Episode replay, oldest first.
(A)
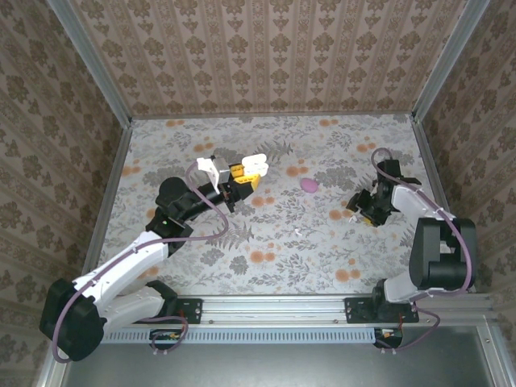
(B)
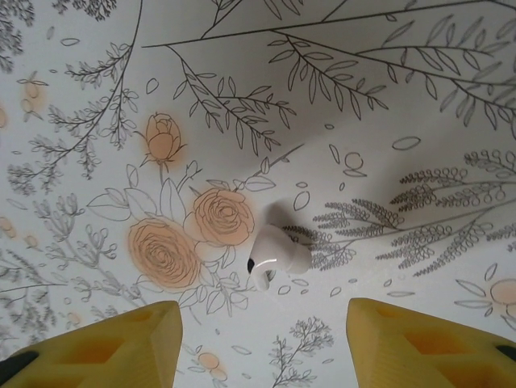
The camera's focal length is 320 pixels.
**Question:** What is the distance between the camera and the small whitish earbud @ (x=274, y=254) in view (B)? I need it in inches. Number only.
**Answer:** 4.3

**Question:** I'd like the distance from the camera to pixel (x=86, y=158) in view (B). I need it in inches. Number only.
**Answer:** 5.6

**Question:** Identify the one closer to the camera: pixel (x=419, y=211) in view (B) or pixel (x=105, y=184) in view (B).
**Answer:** pixel (x=419, y=211) in view (B)

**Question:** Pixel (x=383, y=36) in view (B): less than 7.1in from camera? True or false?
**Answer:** True.

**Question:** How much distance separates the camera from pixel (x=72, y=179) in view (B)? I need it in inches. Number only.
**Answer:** 5.9

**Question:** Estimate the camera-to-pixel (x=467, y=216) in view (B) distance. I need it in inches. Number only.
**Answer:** 3.9

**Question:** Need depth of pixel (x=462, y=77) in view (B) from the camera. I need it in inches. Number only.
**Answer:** 3.4

